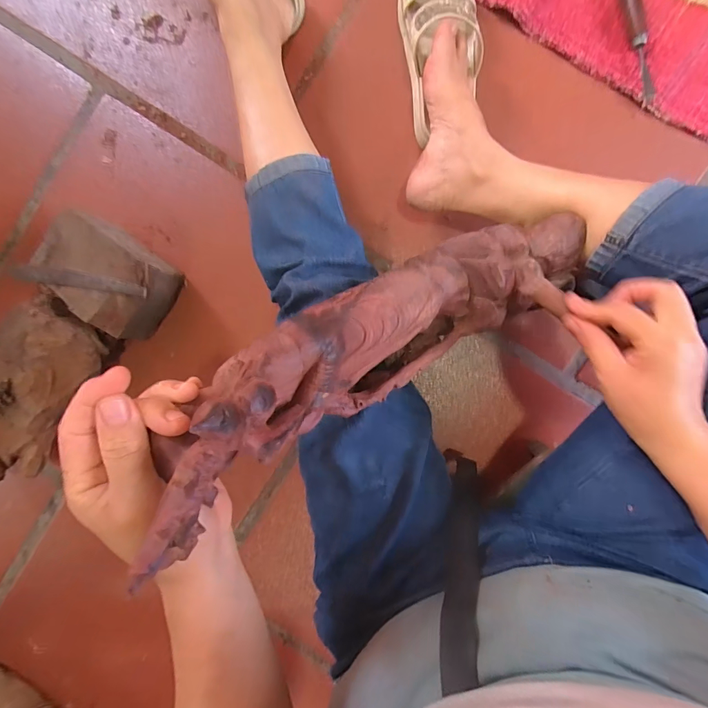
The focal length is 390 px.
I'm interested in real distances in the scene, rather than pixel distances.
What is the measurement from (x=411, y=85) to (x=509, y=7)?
0.15 meters

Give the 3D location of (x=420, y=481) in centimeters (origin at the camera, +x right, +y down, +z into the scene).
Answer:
(6.3, 12.1, 36.7)

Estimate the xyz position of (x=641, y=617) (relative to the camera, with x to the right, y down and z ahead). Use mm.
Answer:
(202, 185, 272)

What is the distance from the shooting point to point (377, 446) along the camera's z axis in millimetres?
369

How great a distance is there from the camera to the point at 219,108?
534 mm

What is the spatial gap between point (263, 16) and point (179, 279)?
325 mm

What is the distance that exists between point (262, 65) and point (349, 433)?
16.59 inches

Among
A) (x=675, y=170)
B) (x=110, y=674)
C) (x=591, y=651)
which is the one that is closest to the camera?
(x=591, y=651)

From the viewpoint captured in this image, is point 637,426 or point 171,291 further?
point 171,291

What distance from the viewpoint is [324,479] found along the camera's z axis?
0.37 metres

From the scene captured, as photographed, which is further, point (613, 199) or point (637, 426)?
point (613, 199)

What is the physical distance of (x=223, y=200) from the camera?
0.54 metres

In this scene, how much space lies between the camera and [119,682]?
582 mm

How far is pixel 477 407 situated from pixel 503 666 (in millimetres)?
311

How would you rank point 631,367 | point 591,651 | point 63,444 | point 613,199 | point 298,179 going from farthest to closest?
point 298,179
point 613,199
point 631,367
point 591,651
point 63,444

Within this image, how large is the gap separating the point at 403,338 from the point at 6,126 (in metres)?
0.76

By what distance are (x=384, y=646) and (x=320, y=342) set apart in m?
0.25

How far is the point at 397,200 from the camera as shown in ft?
1.71

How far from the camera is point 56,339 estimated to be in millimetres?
470

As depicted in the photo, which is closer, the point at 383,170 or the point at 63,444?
the point at 63,444

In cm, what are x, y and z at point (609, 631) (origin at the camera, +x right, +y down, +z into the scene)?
(17.1, 18.5, 25.9)

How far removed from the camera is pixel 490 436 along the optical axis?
52.1 centimetres

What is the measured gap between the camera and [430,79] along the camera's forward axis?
0.43 meters
